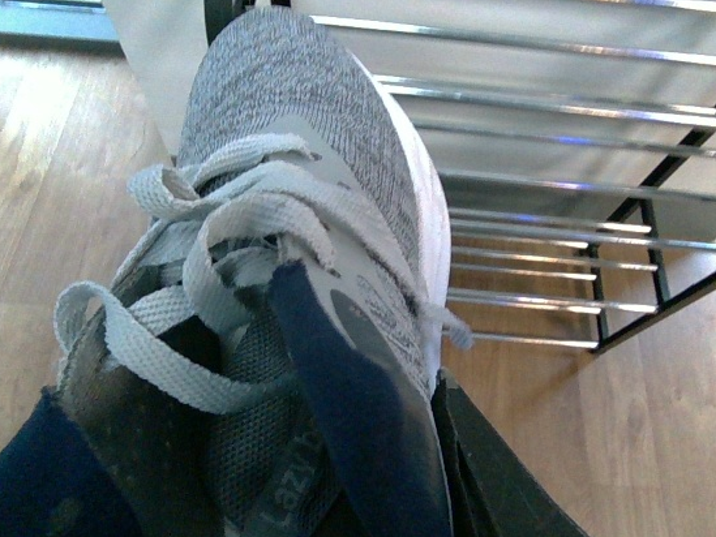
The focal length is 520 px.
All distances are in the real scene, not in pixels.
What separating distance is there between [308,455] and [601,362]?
0.78 metres

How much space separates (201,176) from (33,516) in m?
0.06

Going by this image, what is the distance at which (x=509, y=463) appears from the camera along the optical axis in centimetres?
7.2

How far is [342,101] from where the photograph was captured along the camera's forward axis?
0.436ft

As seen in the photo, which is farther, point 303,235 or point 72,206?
point 72,206

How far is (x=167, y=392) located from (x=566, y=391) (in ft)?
2.47

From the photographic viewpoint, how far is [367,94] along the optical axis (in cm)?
13.9

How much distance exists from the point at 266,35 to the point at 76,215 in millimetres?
807

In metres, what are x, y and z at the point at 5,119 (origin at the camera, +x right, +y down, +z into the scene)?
(-0.608, -0.258, 0.912)

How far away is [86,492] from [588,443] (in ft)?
2.50

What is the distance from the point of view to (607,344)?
2.228ft

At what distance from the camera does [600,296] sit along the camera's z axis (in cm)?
72.4

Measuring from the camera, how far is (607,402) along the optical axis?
0.73 metres

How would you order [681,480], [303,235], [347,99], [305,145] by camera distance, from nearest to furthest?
[303,235] < [305,145] < [347,99] < [681,480]

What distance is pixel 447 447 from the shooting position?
0.245 ft

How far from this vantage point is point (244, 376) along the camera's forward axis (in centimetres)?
8.5

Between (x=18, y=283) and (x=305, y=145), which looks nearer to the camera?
(x=305, y=145)

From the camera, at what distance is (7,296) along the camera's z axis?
30.66 inches

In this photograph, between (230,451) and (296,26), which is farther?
(296,26)

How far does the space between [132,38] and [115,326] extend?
55.2 centimetres

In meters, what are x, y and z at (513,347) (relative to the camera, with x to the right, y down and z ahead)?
(0.231, 0.117, 0.767)

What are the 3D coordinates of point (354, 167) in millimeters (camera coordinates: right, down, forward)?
(-1, -23, 119)

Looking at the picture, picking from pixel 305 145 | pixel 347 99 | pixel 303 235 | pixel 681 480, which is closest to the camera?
pixel 303 235
